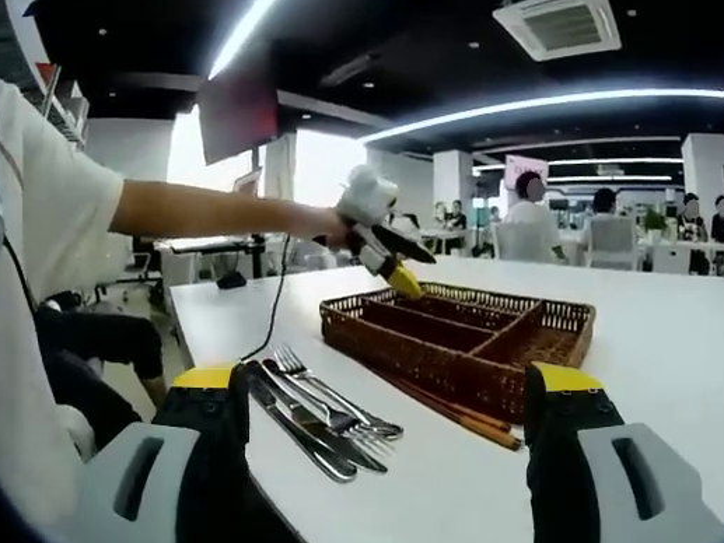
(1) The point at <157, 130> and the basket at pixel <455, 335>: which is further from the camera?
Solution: The point at <157, 130>
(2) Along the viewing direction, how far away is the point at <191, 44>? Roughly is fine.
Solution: 2.2 m
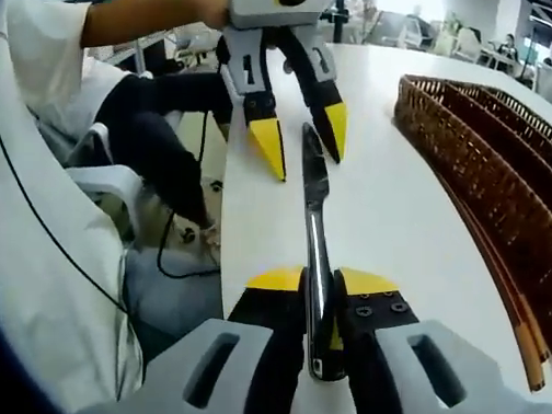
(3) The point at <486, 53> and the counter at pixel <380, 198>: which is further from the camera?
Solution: The point at <486, 53>
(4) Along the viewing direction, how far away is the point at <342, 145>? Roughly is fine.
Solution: 0.2 m
